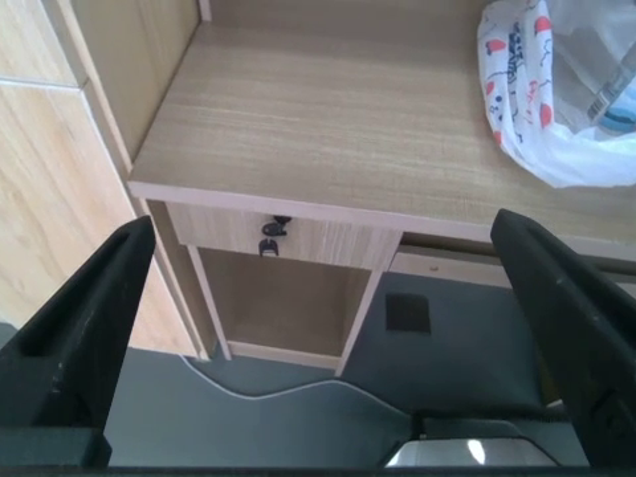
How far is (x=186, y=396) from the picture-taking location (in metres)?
1.030

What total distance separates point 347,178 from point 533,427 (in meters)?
0.893

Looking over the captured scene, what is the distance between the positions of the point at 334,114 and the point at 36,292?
0.651 m

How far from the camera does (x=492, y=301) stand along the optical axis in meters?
1.239

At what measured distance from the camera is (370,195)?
481mm

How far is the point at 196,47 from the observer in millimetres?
608

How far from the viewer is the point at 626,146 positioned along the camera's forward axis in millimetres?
441

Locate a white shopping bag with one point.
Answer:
(521, 92)

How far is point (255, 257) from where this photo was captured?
109.1 cm

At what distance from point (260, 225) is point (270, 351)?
565 millimetres

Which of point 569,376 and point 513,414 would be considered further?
point 513,414

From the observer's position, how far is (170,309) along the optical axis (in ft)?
2.546

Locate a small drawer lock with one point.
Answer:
[270,233]

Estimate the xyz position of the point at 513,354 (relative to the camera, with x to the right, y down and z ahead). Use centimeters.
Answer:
(49.3, 29.6, 115.7)

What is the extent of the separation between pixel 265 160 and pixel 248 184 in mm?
41

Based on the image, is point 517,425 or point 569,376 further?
point 517,425

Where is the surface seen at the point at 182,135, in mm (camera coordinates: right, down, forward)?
(-161, -121, 507)

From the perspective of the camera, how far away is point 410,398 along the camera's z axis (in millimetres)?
1073

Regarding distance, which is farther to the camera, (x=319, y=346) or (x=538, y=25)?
(x=319, y=346)
